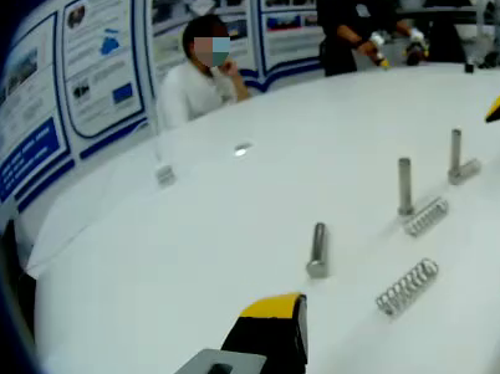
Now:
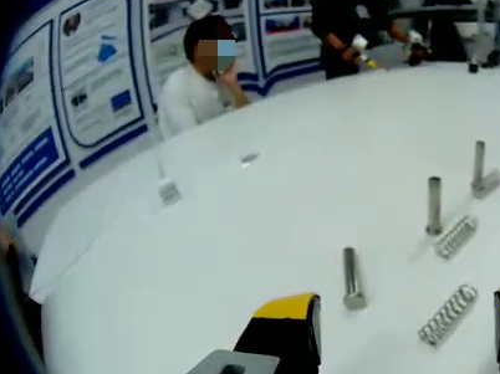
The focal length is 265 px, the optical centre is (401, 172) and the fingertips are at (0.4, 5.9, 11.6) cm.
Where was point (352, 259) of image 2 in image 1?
[322, 233]
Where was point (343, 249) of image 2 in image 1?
[315, 224]
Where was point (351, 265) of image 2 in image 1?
[320, 238]
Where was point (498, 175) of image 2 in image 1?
[476, 164]
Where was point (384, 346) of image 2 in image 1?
[345, 314]
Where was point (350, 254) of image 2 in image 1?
[320, 228]
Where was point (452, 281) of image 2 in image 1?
[415, 256]
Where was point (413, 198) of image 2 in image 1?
[390, 183]
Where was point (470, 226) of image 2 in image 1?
[441, 208]
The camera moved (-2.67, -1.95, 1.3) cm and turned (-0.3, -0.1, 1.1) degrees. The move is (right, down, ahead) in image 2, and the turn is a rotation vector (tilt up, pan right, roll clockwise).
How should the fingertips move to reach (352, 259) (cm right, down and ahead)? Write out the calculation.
Same point in image 1: (322, 233)
Lens distortion: small
With the camera's turn undone = (322, 233) rotated by (0.3, 0.1, -1.1) degrees = (324, 233)
Parallax in x = 324 − 352 = -28 px
Pixels from centre = 324 − 401 = -77 px
Depth = (focal length × move right − pixels from centre × move ahead) / parallax = (265 × (-2.67) − (-77) × 1.3) / (-28) = (-707.55 − (-100.1)) / (-28) = -607.45 / (-28) = 21.7 cm
Right of the camera ≈ -4.2 cm
Down from the camera ≈ 7.5 cm
From the fingertips = (right, down, depth) − fingertips = (-4.2, 7.5, 21.7) − (0.4, 5.9, 11.6) = (-4.6, 1.6, 10.1) cm
Between the fingers? no
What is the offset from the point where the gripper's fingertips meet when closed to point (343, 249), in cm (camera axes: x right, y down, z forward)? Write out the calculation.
Same point in image 1: (315, 224)
Lens distortion: small
With the camera's turn undone = (315, 224) rotated by (0.3, 0.1, -1.1) degrees = (317, 224)
Parallax in x = 317 − 343 = -26 px
Pixels from centre = 317 − 401 = -84 px
Depth = (focal length × move right − pixels from centre × move ahead) / parallax = (265 × (-2.67) − (-84) × 1.3) / (-26) = (-707.55 − (-109.2)) / (-26) = -598.35 / (-26) = 23.0 cm
Right of the camera ≈ -5.3 cm
Down from the camera ≈ 7.0 cm
From the fingertips = (right, down, depth) − fingertips = (-5.3, 7.0, 23.0) − (0.4, 5.9, 11.6) = (-5.7, 1.1, 11.4) cm
Between the fingers? no
